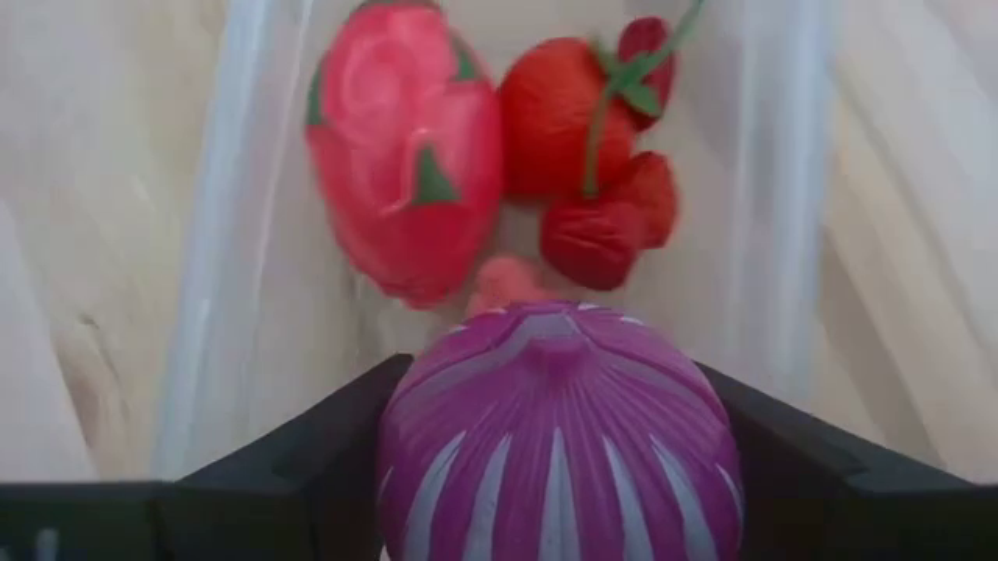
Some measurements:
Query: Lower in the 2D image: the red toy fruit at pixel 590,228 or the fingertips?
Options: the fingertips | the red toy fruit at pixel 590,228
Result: the fingertips
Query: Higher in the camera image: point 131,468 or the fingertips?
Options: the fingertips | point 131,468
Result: the fingertips
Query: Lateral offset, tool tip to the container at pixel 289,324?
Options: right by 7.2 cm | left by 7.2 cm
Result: left by 7.2 cm
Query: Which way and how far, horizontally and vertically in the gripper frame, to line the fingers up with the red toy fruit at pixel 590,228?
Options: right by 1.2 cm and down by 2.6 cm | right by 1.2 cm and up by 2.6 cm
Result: right by 1.2 cm and up by 2.6 cm
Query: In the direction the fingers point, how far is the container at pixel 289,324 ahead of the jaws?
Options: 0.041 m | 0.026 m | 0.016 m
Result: 0.041 m
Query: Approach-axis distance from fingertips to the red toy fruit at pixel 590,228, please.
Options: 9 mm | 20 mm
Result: 20 mm
